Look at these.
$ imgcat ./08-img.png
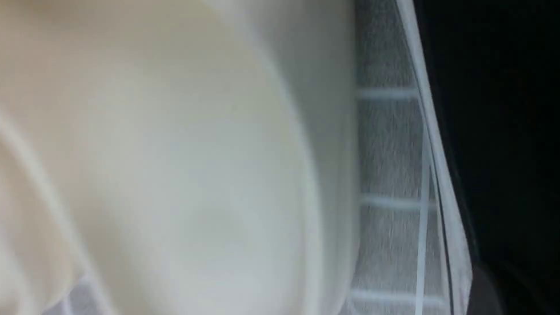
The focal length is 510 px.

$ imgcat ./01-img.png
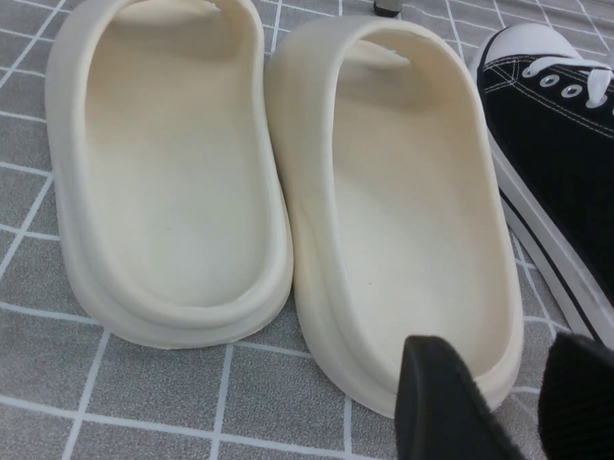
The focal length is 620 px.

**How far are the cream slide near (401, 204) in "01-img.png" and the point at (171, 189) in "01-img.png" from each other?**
11 centimetres.

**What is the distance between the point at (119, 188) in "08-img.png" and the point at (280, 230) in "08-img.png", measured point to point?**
6 centimetres.

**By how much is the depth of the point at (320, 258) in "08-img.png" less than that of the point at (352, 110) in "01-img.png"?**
16 centimetres.

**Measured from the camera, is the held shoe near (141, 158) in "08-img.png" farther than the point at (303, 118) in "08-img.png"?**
Yes.

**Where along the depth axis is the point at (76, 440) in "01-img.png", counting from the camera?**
20 centimetres.

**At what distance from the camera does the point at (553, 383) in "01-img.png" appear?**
11 centimetres.

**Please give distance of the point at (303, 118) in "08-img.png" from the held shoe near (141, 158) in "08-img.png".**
7 centimetres.

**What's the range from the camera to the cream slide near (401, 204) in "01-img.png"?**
30 centimetres.

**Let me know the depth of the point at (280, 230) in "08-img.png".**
18 centimetres.

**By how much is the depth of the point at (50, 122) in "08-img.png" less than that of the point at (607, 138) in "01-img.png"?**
12 centimetres.

